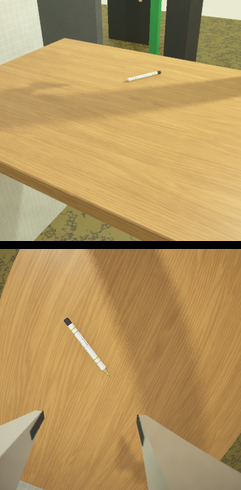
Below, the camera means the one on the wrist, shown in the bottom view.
Of the pair the pencil at (85,345) and pixel (133,439), the one farther out is pixel (133,439).
Taking depth into account, pixel (65,385) and the pencil at (85,345) are 3 inches apart.
Between pixel (184,427) and pixel (37,273), the one closer to the camera is pixel (37,273).
The camera depth at pixel (65,385) is 12 inches.
